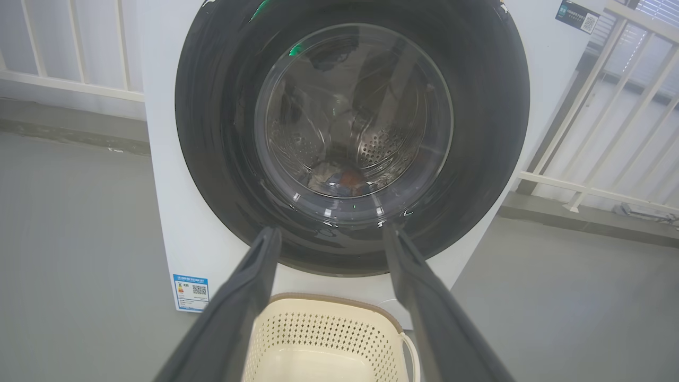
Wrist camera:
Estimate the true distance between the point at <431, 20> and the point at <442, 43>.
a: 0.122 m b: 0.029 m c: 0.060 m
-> b
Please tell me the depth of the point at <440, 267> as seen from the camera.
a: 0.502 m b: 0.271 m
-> a
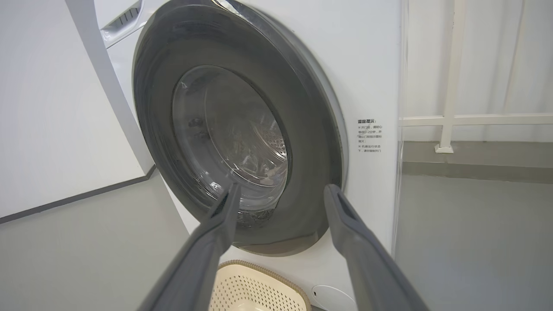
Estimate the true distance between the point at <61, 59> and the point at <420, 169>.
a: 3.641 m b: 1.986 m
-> b
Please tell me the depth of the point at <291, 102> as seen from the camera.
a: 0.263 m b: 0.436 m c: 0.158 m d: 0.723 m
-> a
